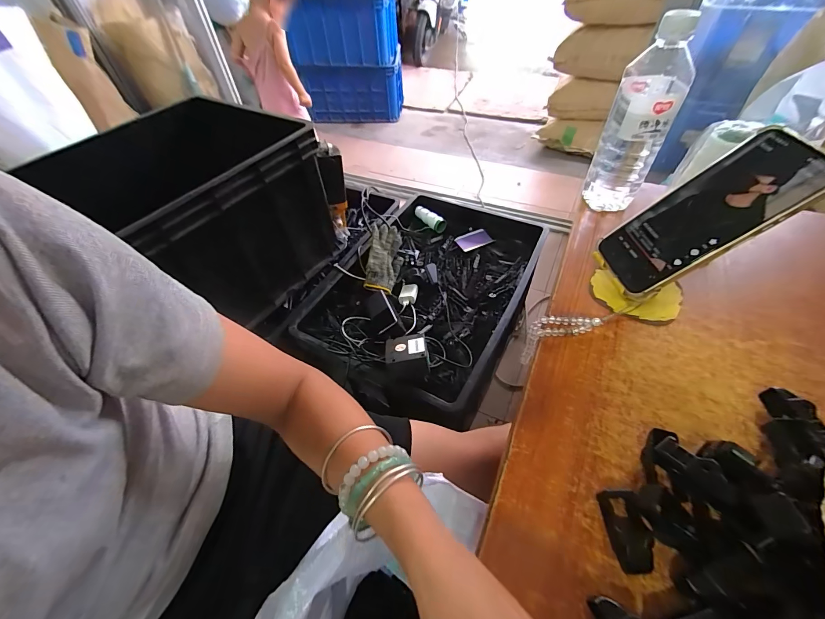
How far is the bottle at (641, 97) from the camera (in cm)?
42.7
